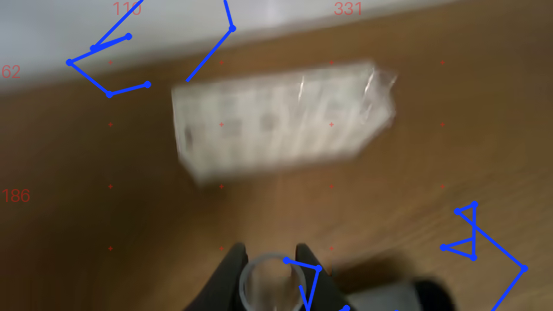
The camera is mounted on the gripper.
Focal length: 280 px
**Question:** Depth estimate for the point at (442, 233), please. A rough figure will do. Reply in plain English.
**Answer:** The z-distance from the camera to the point at (442, 233) is 31 centimetres.

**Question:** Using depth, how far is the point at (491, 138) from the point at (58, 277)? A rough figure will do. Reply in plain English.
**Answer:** The point at (491, 138) and the point at (58, 277) sit about 51 centimetres from each other.

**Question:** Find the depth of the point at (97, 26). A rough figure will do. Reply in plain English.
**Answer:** Looking through the camera, the point at (97, 26) is about 29 centimetres away.

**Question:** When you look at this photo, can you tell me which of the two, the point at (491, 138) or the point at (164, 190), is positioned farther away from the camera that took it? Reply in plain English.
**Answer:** Ranking the point at (491, 138) and the point at (164, 190) by depth, the farther comes out as the point at (491, 138).

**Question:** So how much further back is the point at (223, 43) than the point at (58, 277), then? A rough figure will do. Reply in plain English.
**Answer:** With the point at (58, 277) set to zero depth, the point at (223, 43) sits at 10 centimetres.

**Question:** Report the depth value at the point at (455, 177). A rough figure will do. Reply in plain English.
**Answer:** As far as I can tell, the point at (455, 177) is 33 centimetres from the camera.

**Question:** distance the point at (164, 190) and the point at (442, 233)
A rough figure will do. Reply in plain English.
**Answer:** A string stretched from the point at (164, 190) to the point at (442, 233) would measure 31 centimetres.

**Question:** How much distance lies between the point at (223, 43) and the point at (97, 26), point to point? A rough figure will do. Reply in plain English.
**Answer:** Measured point to point, the point at (223, 43) and the point at (97, 26) are 14 centimetres apart.

